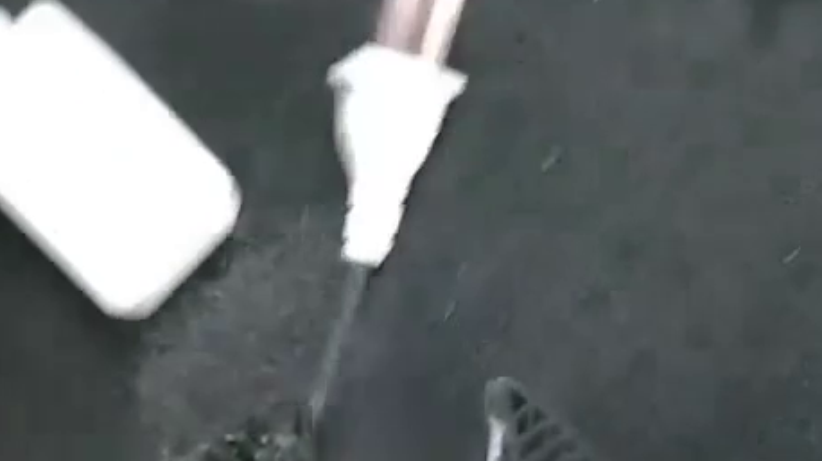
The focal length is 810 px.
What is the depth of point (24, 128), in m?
0.149
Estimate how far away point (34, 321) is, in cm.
16.7
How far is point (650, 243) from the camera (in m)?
0.185
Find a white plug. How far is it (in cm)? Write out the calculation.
Position in the image: (65, 139)
Edge pixels: (11, 217), (144, 84)
Span in pixels = sqrt((144 - 11)^2 + (217 - 84)^2) = 188 px
True span ≈ 3.5 cm
Depth = focal length * true span / span in pixels = 810 * 3.5 / 188 = 15.1 cm
